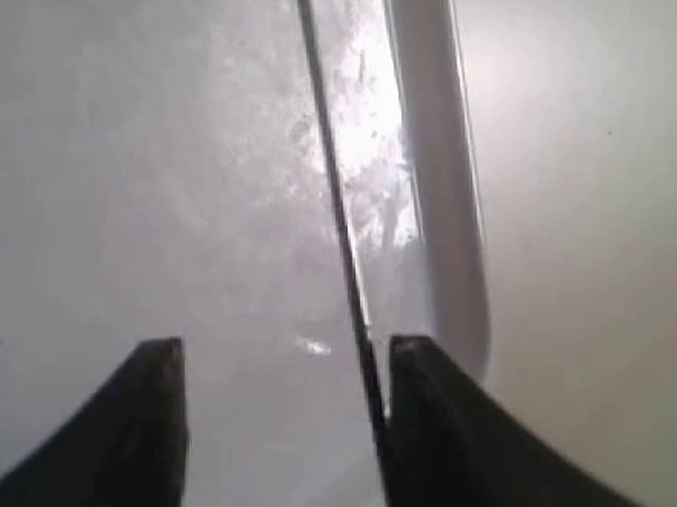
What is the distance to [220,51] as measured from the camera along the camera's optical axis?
0.534 feet

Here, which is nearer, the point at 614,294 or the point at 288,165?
the point at 288,165

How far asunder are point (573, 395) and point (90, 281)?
0.24 meters

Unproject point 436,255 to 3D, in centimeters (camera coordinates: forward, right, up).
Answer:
(23.6, 3.0, -0.1)

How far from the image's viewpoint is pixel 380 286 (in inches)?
8.43

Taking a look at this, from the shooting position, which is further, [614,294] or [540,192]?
[614,294]

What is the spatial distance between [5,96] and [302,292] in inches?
3.45

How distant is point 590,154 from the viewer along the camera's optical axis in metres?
0.33

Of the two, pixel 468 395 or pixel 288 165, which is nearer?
pixel 468 395

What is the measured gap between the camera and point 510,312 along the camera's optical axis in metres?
0.28

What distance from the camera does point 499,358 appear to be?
0.27 metres

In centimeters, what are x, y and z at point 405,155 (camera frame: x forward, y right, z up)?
(22.1, 1.9, 2.9)

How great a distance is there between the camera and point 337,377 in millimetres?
201

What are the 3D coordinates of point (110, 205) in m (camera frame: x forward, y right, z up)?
(0.143, -0.044, 0.009)

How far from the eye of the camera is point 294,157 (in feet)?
0.60

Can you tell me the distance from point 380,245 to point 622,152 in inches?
7.72

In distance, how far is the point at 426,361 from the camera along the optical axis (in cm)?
10.7

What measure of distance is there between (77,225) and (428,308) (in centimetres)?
12.4

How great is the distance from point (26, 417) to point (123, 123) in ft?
0.19

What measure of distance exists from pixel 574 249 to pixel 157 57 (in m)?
0.22

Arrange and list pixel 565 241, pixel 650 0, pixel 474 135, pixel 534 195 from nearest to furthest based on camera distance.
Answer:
pixel 474 135 → pixel 534 195 → pixel 565 241 → pixel 650 0

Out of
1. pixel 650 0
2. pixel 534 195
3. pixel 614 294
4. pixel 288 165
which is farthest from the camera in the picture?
pixel 650 0

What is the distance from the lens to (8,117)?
12.5 cm
